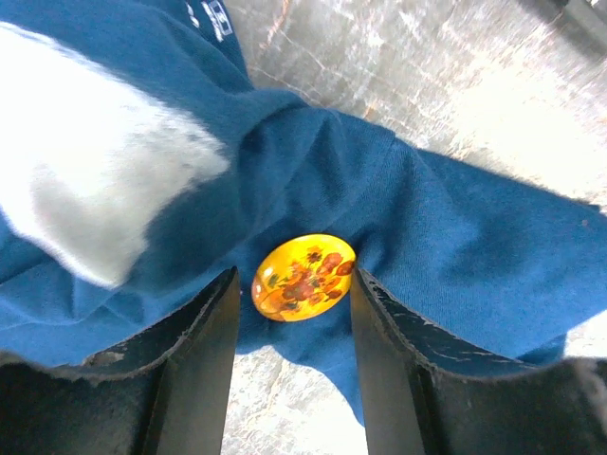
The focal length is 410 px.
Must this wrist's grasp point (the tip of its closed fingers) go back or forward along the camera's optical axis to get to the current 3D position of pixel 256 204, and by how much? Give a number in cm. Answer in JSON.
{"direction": "back", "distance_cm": 4.2}

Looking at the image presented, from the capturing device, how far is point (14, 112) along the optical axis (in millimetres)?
78

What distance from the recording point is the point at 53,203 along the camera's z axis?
7.8 centimetres

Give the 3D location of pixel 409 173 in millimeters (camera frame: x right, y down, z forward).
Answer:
(36, -18, 142)

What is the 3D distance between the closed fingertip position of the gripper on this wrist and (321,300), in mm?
21

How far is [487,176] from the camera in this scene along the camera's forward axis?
15.6 cm

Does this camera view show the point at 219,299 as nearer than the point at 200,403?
No

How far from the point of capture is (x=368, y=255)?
0.16m

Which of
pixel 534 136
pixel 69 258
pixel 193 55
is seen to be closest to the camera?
pixel 69 258

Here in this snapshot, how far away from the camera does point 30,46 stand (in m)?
0.08

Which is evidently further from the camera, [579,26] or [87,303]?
[87,303]

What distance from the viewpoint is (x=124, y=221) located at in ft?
0.28

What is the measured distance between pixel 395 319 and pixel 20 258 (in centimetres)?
17.4

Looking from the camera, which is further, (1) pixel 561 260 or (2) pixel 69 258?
(1) pixel 561 260

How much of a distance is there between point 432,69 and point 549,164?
58 mm

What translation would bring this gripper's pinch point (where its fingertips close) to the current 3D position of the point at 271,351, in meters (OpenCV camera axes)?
(-0.013, 0.042, 0.054)

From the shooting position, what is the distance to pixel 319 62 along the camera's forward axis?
0.16 m

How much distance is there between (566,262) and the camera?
0.467 ft

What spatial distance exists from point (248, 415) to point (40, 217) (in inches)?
6.90

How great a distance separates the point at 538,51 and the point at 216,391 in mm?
155

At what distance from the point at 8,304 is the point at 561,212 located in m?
0.23

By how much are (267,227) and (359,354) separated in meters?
0.05

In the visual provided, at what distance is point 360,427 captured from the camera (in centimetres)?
20.8

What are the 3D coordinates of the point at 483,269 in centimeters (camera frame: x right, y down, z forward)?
(6.4, 1.5, 14.7)

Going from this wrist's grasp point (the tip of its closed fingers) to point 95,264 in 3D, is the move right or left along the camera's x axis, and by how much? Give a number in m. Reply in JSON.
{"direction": "left", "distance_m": 0.040}

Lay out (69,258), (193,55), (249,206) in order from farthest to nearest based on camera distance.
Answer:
(193,55)
(249,206)
(69,258)

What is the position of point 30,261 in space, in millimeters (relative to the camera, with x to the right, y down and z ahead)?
(-125, 15, 185)
